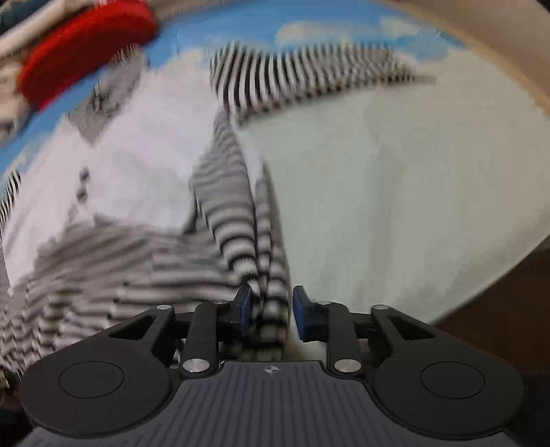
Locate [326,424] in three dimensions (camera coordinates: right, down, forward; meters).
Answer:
(0.010, 0.037, 0.039)

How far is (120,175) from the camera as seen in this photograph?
299mm

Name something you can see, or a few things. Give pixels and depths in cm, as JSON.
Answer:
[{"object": "red garment", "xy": [86, 69], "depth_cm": 59.9}]

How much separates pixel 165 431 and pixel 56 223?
386 millimetres

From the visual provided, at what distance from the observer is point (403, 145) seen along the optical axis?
0.26 metres

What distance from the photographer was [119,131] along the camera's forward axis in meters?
0.35

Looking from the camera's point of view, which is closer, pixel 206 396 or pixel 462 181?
pixel 206 396

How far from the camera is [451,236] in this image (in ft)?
0.65

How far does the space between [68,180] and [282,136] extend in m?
0.36

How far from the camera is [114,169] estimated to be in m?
0.31

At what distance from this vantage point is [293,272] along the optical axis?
20.6cm

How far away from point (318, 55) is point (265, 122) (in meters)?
0.21

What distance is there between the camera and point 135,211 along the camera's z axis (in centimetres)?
26.1

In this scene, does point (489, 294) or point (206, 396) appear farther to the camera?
point (489, 294)

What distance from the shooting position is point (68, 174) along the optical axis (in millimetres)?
334

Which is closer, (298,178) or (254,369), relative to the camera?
(254,369)

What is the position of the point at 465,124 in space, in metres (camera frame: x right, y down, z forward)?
(0.275, -0.153, 0.266)

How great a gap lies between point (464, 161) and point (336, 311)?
0.906 ft
